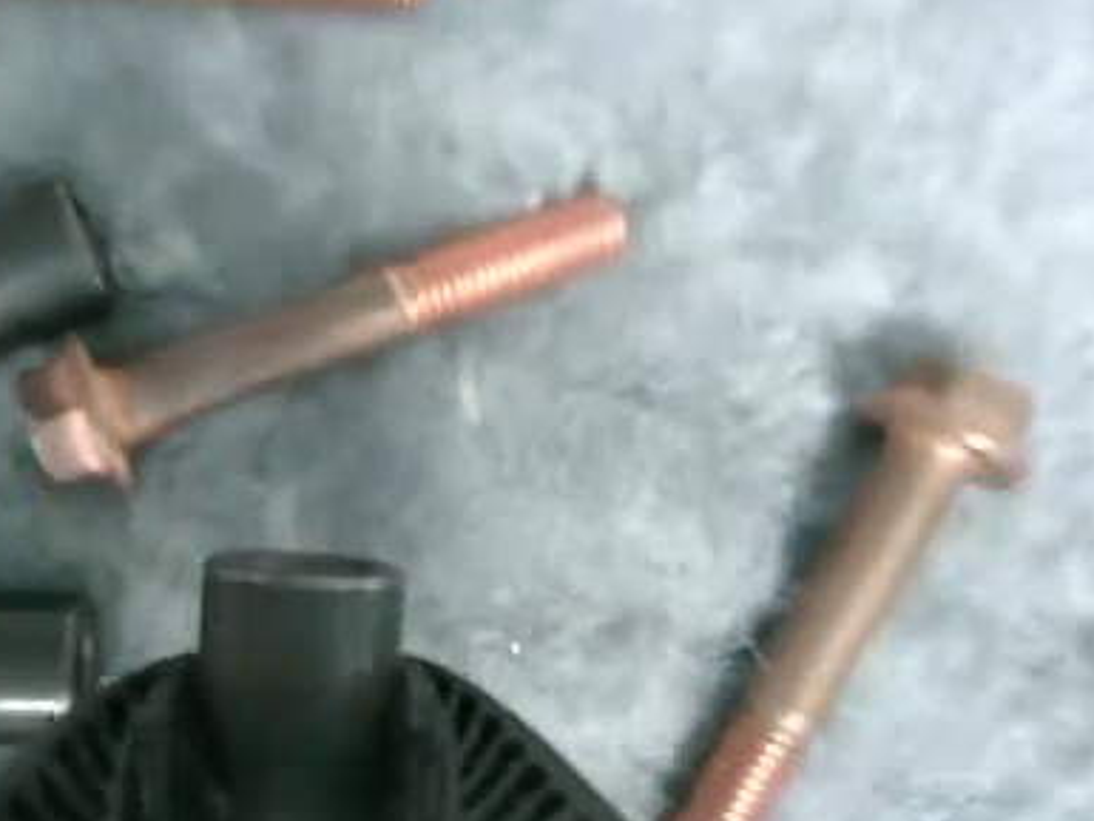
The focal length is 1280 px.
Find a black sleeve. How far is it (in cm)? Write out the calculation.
Location: (294, 623)
Edges: (170, 756), (405, 773)
Apparent size = sqrt((405 - 170)^2 + (773 - 756)^2) = 236 px
Physical size ≈ 2.3 cm
Distance from the camera = focal length * physical size / apparent size = 1280 * 2.3 / 236 = 12.5 cm
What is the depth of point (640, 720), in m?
0.149
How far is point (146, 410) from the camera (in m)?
0.142
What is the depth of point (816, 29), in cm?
15.5
